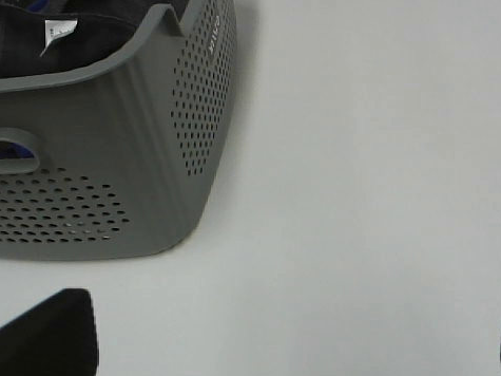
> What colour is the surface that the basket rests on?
The surface is white.
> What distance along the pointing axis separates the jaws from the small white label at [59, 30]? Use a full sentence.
The gripper's remaining advance to be level with the small white label at [59, 30] is 0.354 m.
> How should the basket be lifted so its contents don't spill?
Grip it firmly by its handle openings or rim and keep it level while lifting.
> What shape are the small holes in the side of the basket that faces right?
Small and round
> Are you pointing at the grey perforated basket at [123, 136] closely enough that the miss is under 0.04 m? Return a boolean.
false
